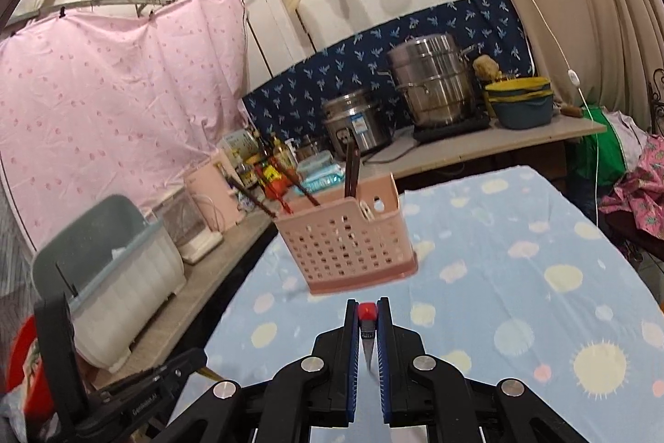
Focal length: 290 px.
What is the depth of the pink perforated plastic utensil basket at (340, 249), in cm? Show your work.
Physical size ≈ 18.0 cm
Edge pixels: (291, 253), (404, 222)
Apparent size = √((404 − 291)² + (253 − 222)²) = 117 px
Distance from the camera = focal length × physical size / apparent size = 290 × 18.0 / 117 = 44.6 cm
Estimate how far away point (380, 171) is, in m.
0.863
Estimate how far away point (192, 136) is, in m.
0.997
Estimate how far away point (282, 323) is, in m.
0.431
